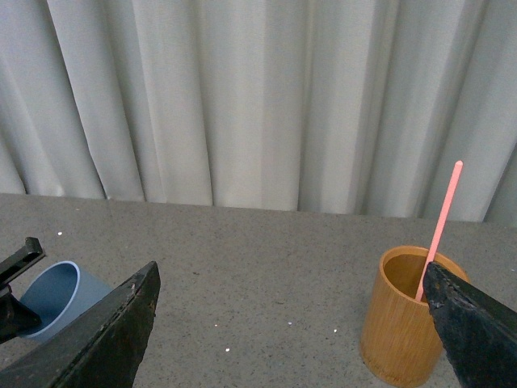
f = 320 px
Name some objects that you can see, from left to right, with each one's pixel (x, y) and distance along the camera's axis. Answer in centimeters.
- orange cup: [400, 342], 30.7 cm
- pink stick: [456, 172], 31.8 cm

